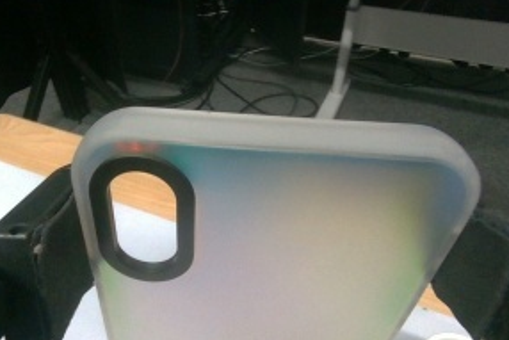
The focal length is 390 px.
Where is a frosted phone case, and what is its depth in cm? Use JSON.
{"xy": [283, 259], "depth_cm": 7.5}
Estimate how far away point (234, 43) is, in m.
1.946
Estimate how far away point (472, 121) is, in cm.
152.0
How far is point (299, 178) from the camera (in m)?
0.065
